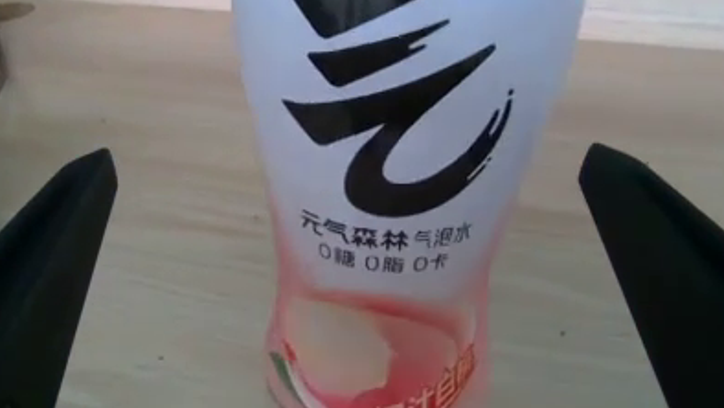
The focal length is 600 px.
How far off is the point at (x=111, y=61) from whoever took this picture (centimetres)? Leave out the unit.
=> 41.8
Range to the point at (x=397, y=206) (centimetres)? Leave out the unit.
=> 10.9
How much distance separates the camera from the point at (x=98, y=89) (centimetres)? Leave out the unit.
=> 38.4
